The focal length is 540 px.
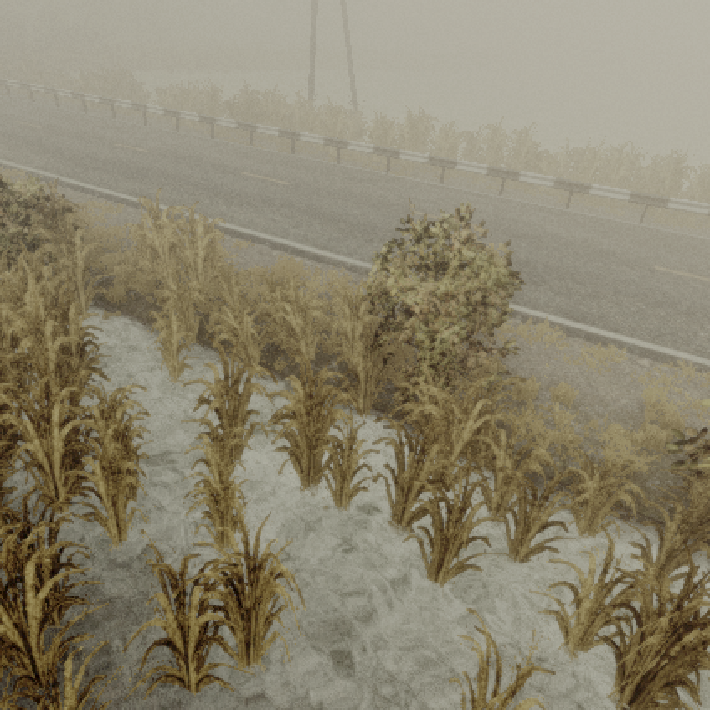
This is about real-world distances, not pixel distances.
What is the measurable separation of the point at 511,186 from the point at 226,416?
15169 millimetres

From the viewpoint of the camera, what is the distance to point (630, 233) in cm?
1420

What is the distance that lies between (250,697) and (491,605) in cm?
254

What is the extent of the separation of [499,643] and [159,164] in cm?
1636

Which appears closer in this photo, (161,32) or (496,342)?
(496,342)

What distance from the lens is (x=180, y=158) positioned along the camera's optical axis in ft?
57.6

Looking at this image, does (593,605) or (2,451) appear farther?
(2,451)

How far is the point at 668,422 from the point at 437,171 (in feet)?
46.4

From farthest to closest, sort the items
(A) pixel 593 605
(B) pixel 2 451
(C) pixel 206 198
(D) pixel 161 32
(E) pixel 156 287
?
1. (D) pixel 161 32
2. (C) pixel 206 198
3. (E) pixel 156 287
4. (B) pixel 2 451
5. (A) pixel 593 605

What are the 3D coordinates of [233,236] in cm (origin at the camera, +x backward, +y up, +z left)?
(-1263, 284, 293)

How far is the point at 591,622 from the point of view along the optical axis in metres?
4.99

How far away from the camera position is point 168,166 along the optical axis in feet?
54.5

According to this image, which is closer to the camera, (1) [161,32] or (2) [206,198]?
(2) [206,198]

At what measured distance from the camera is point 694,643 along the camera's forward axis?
410cm

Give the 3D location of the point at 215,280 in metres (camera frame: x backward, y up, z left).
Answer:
(-9.50, 1.35, 2.53)

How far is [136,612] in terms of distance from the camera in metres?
5.18

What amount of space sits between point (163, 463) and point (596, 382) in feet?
21.6

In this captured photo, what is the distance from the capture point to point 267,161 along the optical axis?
18.1 meters

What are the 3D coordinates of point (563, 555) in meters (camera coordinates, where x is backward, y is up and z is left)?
(-6.32, -2.28, -2.38)

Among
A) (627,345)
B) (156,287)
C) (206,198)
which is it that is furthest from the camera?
(206,198)

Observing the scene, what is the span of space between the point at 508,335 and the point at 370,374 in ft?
12.0

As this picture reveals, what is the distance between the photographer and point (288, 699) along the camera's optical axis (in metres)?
4.70

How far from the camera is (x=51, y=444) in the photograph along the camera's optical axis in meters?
5.58
